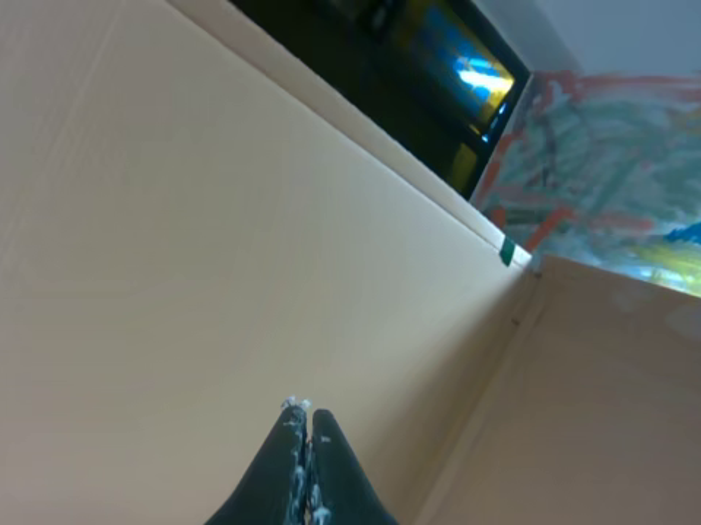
The surface at (488, 88) lies at a distance from the surface at (611, 207) of about 1.02 meters.
Between the surface at (488, 88) and the surface at (609, 487), the one more in the foreground is the surface at (609, 487).
The camera is separated from the surface at (587, 57) by 2.59 meters.
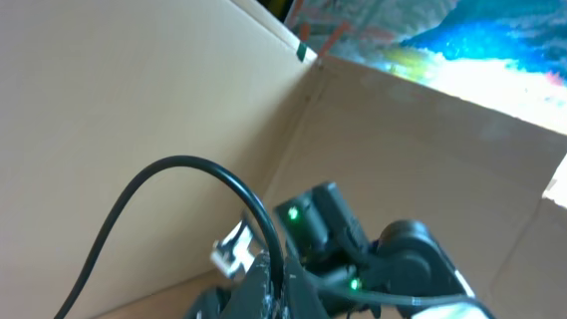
The surface at (36, 24) lies at a distance from the surface at (457, 250) of about 0.91 meters.
Between the surface at (36, 24) and the surface at (458, 64), the one more in the foreground is the surface at (36, 24).
The camera is separated from the surface at (103, 13) by 0.45 meters.
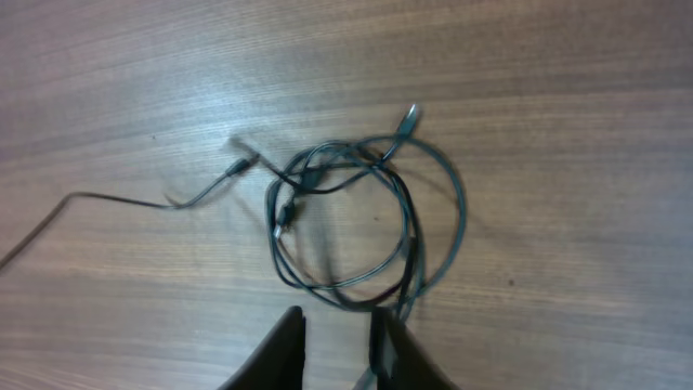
The surface at (169, 360) lies at a distance from the surface at (522, 117) of about 0.39 meters.
Between the surface at (473, 46) and the surface at (238, 276), the one more in the foreground is the surface at (473, 46).
The camera is separated from the surface at (619, 225) by 0.23 meters.
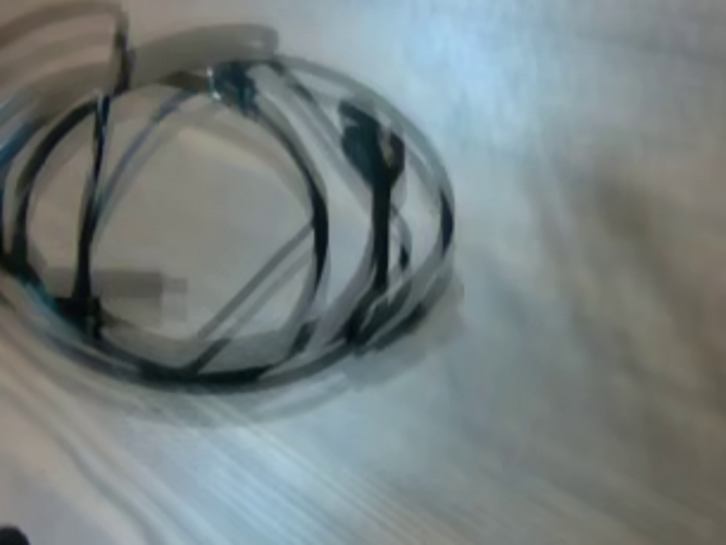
The surface at (286, 401) lies at a distance from the surface at (396, 217) of about 0.12 meters.
Between the surface at (286, 401) and the surface at (467, 341), the one more in the foreground is the surface at (467, 341).
The camera is separated from the surface at (305, 203) by 0.42 meters.
